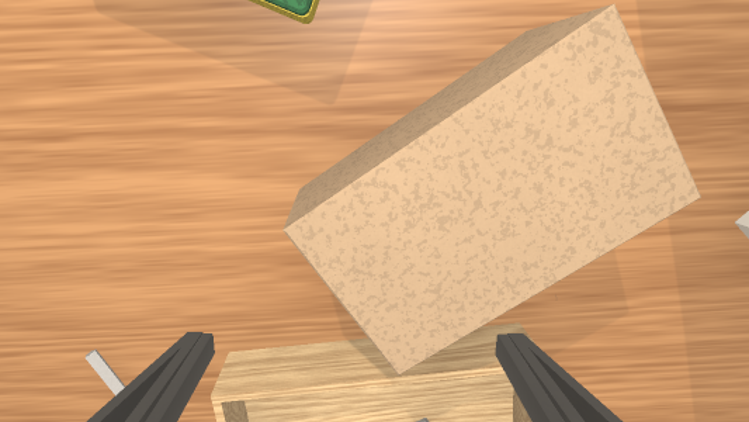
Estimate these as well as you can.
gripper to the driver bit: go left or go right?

Left

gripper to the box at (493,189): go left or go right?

Right

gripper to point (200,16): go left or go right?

Left

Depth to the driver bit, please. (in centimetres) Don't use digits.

Eighteen centimetres

